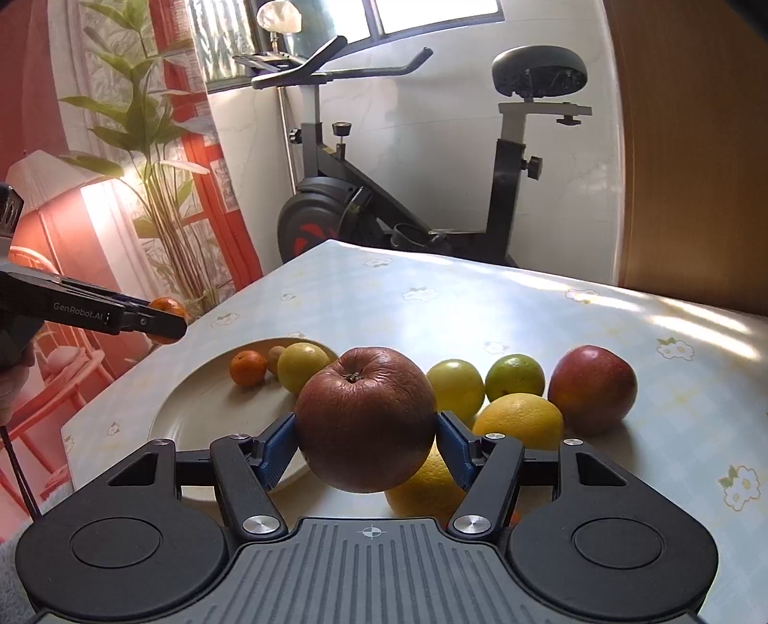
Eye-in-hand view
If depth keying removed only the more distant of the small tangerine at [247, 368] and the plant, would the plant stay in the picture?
no
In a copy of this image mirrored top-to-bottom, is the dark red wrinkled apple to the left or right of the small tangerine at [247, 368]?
right
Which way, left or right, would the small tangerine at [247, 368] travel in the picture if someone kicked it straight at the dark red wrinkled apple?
right
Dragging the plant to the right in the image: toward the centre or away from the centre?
toward the centre
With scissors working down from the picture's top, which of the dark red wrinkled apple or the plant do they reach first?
the plant
